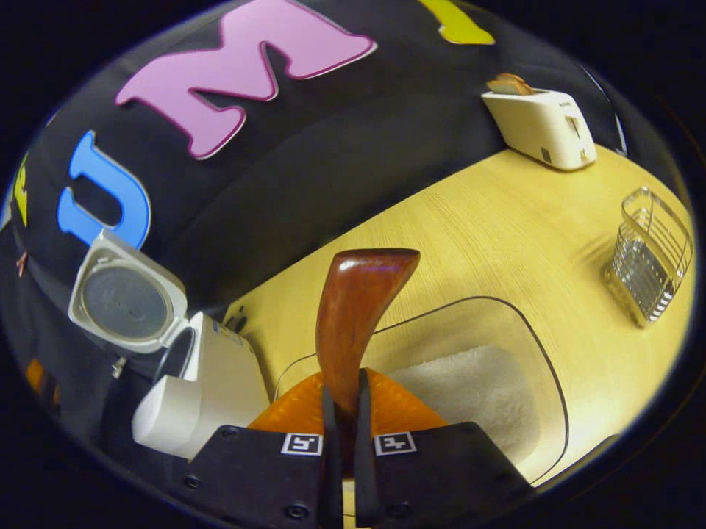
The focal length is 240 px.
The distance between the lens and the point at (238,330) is 59.3 centimeters.
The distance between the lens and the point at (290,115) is 28.7 centimeters.
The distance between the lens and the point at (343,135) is 34.1 centimeters.
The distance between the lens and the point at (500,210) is 32.6 centimeters.
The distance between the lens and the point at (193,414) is 15.8 centimeters.
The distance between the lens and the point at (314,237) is 52.7 centimeters.
